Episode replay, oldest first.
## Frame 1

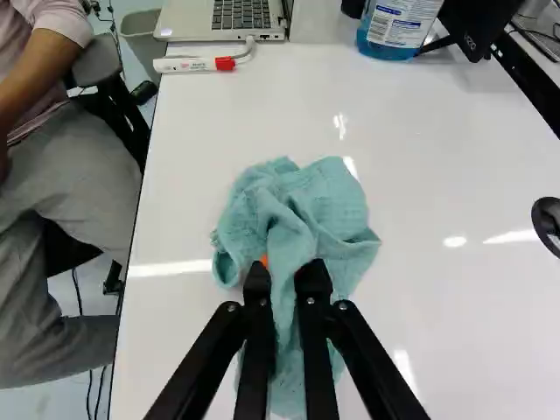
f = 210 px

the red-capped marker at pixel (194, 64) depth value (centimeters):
31
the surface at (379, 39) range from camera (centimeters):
33
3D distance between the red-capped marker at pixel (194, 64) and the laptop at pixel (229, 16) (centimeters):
14
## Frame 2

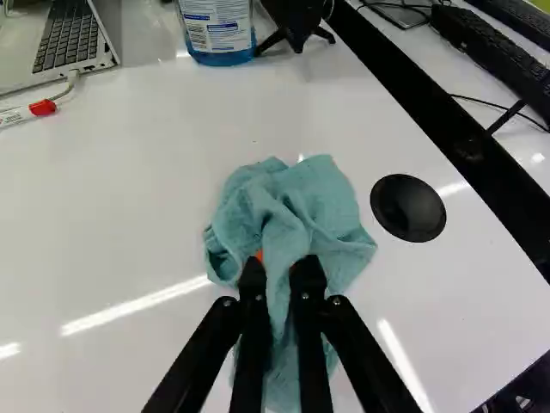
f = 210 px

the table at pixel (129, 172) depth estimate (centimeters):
25
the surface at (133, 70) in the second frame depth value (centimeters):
32
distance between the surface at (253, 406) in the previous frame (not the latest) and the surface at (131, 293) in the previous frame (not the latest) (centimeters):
17
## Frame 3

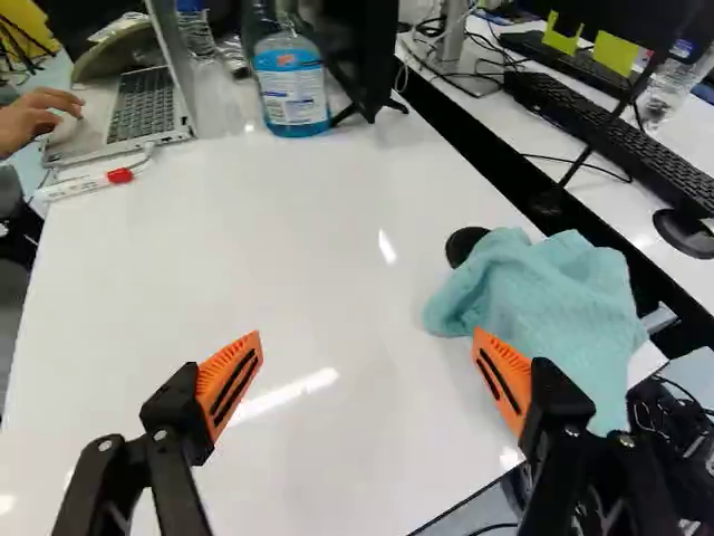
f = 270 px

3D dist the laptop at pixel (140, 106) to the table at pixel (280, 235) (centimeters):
41
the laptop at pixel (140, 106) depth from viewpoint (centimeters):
46
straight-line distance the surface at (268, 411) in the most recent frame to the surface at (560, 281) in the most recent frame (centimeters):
26
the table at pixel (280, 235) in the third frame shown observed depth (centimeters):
33
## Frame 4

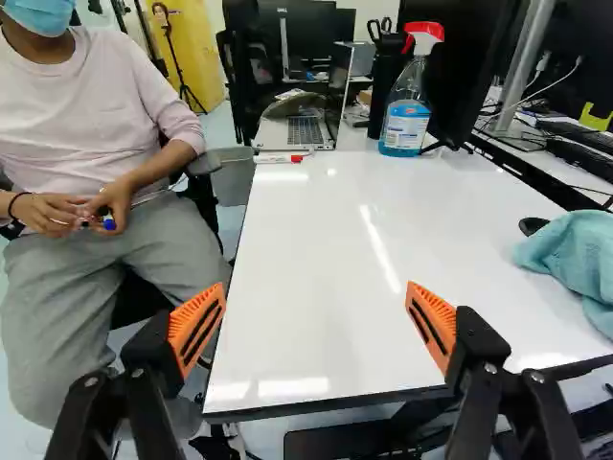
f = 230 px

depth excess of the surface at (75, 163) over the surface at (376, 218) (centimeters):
12
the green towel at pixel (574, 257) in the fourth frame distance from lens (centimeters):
28
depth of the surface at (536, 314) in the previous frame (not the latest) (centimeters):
21
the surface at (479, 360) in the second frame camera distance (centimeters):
18
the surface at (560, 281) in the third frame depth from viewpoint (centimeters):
20
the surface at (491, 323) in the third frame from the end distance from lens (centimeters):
19
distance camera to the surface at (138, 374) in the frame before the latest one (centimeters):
24
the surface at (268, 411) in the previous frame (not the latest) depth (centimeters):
22
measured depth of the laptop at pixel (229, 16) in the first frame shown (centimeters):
36
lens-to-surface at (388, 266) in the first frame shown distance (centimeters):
21
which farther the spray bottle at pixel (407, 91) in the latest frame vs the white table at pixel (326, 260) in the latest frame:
spray bottle
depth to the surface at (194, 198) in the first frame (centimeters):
23
